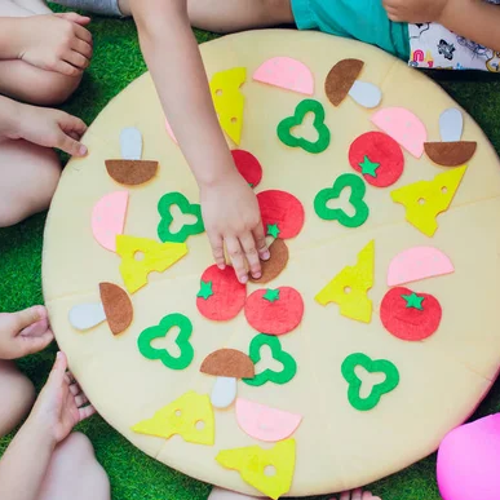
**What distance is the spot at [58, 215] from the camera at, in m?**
Around 1.533 m.

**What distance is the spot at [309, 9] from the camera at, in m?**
Around 1.581 m.

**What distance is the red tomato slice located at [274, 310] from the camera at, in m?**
Around 1.458 m.

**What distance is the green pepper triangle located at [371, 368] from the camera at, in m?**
Around 1.428 m.

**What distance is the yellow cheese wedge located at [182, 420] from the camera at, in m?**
Around 1.445 m.

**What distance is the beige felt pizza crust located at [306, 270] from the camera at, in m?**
Around 1.471 m.

